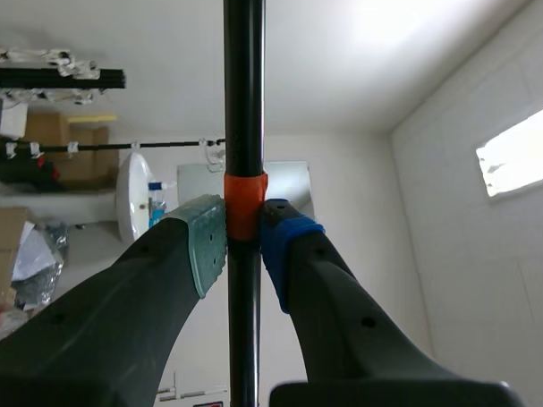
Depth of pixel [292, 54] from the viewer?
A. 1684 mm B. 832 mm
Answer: A
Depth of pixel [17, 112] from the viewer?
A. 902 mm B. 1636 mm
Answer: B
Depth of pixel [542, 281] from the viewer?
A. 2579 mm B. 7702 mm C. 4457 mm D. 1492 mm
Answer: D
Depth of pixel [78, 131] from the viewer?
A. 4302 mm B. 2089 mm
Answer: B
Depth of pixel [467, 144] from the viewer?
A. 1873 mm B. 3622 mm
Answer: A
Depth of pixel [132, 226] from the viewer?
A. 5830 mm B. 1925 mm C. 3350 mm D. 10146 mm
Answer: B
